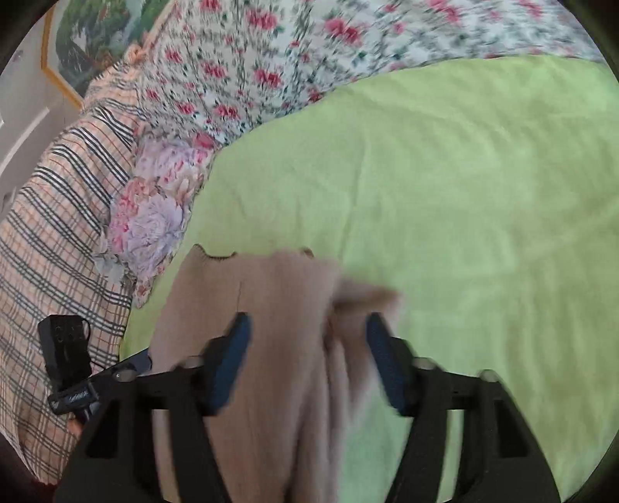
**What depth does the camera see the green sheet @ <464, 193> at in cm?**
roughly 16.2 cm

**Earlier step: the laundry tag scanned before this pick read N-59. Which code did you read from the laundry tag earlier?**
N-59

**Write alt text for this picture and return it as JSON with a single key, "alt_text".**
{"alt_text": "Gripper jaws at a mauve-brown cloth on a green sheet, with flowery and checked fabrics nearby"}

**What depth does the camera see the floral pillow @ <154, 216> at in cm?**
roughly 45.7 cm

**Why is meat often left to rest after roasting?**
Resting lets the juices settle back through the meat, so less runs out when it is carved.

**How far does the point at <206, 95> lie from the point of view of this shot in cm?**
roughly 35.6 cm

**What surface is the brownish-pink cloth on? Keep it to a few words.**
A light green sheet

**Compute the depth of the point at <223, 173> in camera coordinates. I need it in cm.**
roughly 42.3 cm

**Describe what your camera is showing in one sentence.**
A two-fingered gripper is positioned over a brownish-pink piece of fabric on a light green sheet, with floral and striped fabrics around the edge.

